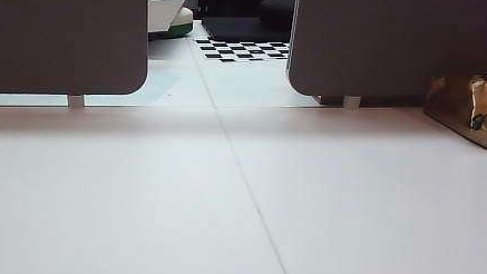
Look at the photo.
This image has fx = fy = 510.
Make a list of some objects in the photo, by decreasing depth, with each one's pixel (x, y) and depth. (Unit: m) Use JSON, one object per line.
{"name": "black object", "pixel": [229, 29], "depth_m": 1.251}
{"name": "black and white checkerboard", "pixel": [222, 51], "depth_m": 1.084}

